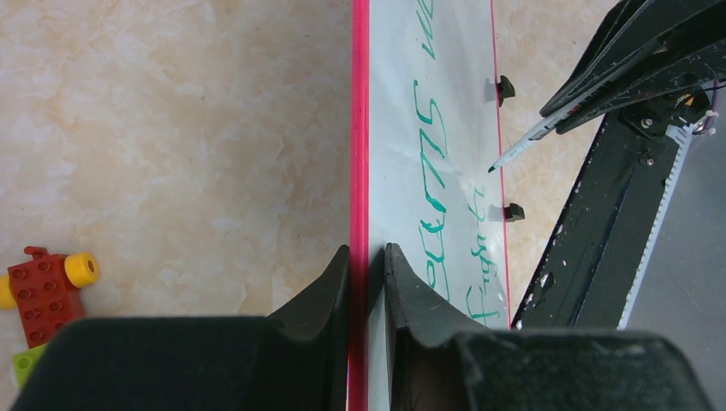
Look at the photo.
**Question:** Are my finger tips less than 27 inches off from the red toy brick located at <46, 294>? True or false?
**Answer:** true

